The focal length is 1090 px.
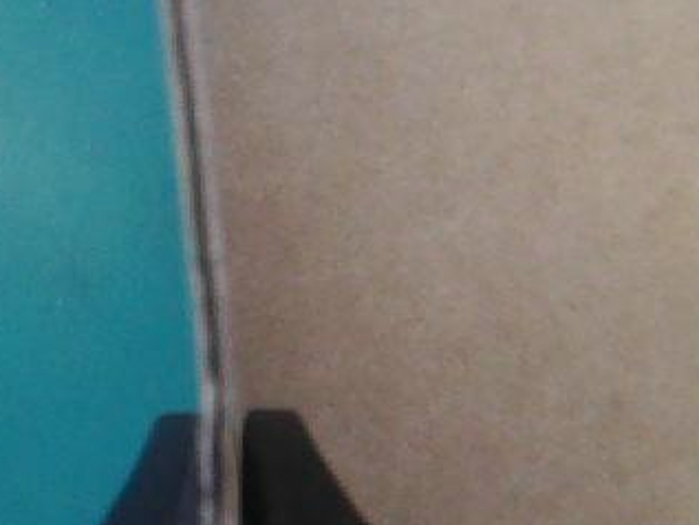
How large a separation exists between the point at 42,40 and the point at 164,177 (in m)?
0.049

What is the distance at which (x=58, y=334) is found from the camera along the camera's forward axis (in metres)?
0.298

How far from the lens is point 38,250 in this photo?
29.3 centimetres

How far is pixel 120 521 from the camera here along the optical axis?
9.2 centimetres

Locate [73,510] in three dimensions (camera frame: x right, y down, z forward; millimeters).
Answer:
(-79, 72, 311)

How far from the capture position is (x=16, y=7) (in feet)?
0.911

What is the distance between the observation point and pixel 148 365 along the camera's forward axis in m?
0.292

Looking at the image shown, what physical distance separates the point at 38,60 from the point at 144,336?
7.9 centimetres

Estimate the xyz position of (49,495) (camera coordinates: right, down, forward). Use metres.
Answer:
(-0.087, 0.068, 0.312)

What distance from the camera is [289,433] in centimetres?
11.1

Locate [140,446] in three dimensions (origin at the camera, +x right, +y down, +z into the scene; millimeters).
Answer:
(-58, 51, 299)

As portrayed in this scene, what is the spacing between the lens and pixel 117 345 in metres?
0.293

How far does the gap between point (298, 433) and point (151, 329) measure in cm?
18.4

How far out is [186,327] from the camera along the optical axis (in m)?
0.287

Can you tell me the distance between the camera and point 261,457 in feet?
0.341
